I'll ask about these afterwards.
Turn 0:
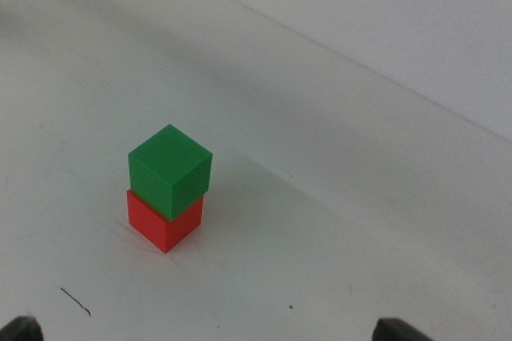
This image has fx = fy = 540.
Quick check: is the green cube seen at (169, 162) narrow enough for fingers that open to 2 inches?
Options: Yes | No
No
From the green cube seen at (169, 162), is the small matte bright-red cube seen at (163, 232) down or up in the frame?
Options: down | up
down
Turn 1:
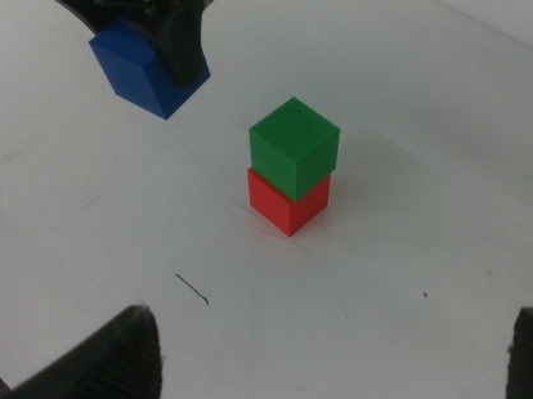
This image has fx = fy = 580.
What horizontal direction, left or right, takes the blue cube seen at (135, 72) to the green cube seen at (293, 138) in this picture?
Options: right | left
right
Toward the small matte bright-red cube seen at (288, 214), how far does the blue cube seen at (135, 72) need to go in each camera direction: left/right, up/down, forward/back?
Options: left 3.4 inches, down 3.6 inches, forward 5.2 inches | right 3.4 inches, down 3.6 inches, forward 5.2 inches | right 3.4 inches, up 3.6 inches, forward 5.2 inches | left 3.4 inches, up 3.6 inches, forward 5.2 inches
right 3.4 inches, down 3.6 inches, forward 5.2 inches
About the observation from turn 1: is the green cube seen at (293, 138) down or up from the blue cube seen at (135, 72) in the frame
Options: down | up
down
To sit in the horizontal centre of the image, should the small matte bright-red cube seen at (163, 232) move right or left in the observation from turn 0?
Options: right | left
right
